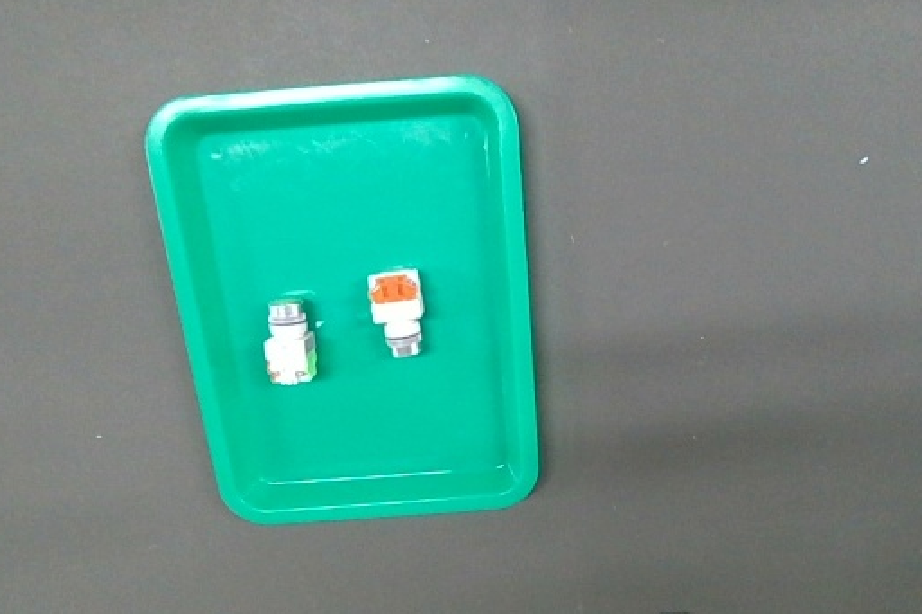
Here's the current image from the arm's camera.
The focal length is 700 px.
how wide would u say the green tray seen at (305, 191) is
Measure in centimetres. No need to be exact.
26 centimetres
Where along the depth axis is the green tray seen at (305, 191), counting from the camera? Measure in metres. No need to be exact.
0.52 metres
